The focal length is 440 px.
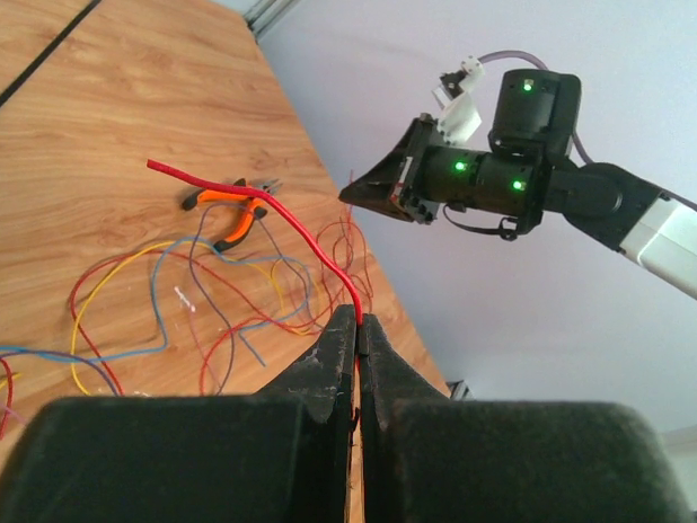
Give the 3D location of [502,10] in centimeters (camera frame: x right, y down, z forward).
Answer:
(22.2, -36.2, 62.8)

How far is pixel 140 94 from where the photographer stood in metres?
0.448

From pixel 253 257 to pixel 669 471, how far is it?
18.04 inches

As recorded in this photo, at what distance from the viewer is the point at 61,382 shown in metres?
0.273

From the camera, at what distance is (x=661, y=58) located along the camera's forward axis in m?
0.560

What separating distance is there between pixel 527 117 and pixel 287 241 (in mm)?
295

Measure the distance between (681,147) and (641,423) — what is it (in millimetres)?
701

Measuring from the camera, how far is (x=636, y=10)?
56.1 cm

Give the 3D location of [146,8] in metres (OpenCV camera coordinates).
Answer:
(-0.238, -0.298, 0.521)

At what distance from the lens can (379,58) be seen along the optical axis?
2.350 feet

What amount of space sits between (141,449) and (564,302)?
734 mm

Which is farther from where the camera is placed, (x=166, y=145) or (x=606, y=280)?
(x=606, y=280)

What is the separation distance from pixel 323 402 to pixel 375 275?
0.606m

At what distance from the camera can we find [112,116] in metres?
0.405

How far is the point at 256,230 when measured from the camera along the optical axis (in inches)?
19.57

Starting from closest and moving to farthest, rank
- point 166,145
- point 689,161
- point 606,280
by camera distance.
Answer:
point 166,145 < point 689,161 < point 606,280

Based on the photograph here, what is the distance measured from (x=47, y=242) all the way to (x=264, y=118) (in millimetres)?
382

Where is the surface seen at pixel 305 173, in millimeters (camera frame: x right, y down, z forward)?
(-63, -130, 650)

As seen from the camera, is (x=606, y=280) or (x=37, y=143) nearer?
(x=37, y=143)

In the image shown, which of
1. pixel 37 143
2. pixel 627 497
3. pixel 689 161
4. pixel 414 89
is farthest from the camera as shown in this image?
pixel 414 89

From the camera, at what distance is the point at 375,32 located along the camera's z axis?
0.710 meters

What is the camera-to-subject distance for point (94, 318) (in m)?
0.307

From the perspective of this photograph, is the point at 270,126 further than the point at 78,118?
Yes
